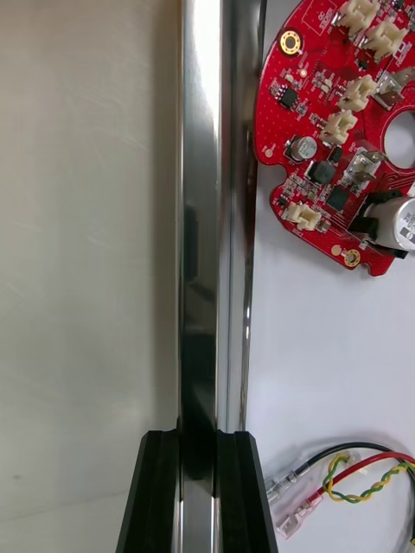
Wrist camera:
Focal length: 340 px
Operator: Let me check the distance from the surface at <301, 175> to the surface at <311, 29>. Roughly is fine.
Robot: 0.05 m
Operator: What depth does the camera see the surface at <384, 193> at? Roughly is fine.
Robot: 0.13 m
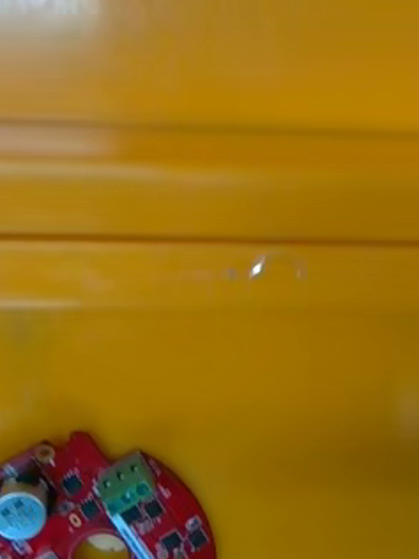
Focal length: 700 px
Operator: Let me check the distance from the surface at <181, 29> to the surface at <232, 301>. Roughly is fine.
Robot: 0.09 m
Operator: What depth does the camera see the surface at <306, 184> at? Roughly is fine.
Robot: 0.14 m
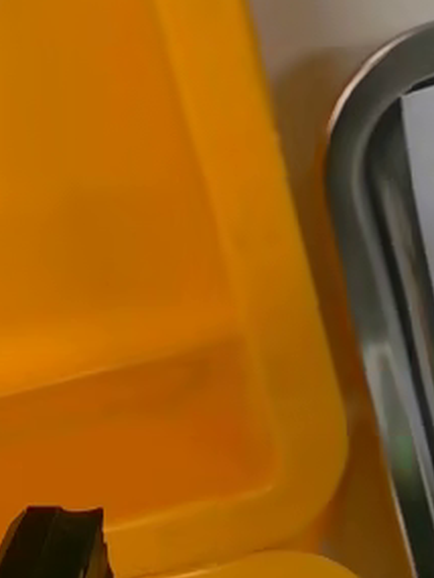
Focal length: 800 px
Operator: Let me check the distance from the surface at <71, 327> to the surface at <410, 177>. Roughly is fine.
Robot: 0.11 m
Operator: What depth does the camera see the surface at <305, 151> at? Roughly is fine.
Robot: 0.22 m
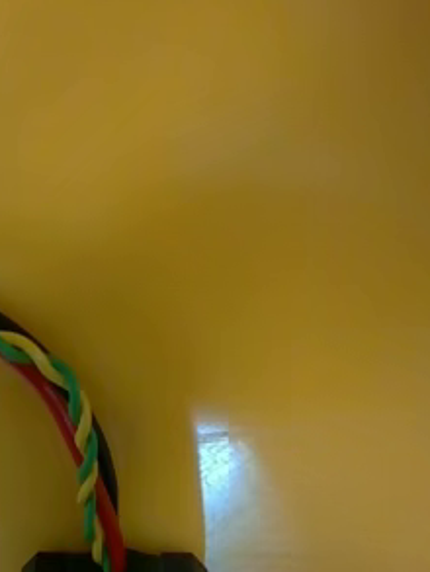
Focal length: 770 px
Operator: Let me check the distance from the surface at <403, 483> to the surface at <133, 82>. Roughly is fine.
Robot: 0.06 m
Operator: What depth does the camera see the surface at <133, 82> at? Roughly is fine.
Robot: 0.07 m
